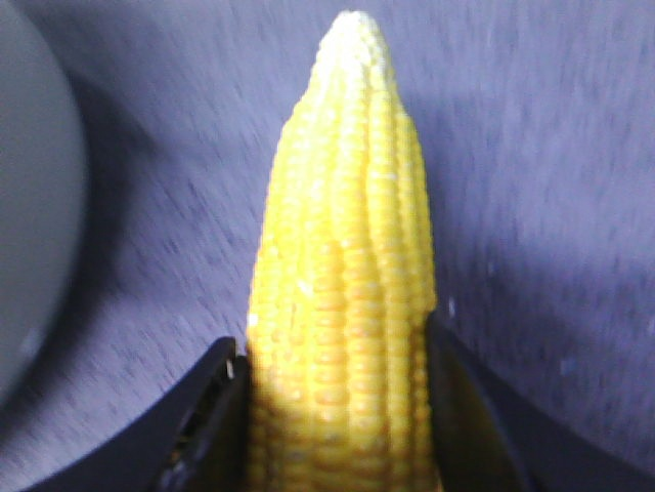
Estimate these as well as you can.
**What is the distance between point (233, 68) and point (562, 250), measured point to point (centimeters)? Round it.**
The distance is about 18 centimeters.

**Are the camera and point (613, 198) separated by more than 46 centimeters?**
no

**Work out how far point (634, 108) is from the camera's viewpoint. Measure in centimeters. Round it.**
21 centimeters or so.

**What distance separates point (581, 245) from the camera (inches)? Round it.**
Depth: 8 inches.

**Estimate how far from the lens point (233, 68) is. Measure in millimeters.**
I'd say 264 millimeters.

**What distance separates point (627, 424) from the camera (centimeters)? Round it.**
The camera is 17 centimeters from point (627, 424).

